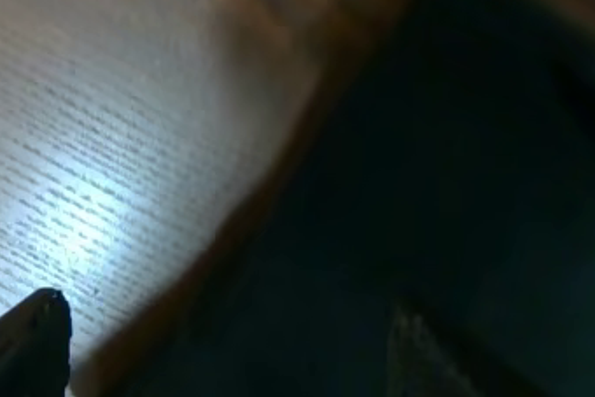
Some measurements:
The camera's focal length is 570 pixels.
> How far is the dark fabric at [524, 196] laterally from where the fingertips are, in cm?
10.5 cm to the right
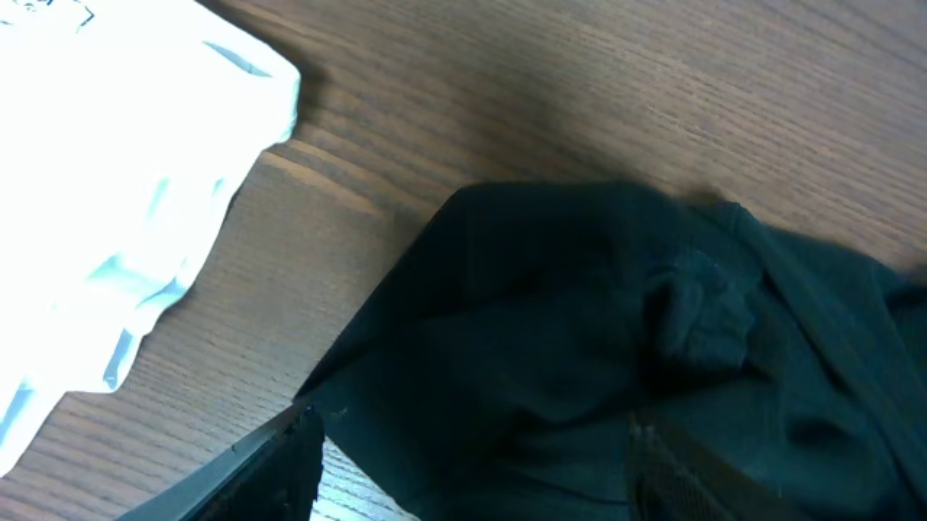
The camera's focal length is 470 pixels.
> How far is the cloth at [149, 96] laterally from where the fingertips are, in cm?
12.4 cm to the left
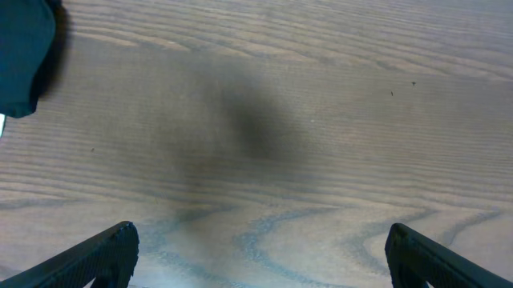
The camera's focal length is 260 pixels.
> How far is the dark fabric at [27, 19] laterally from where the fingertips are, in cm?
23.9 cm to the left
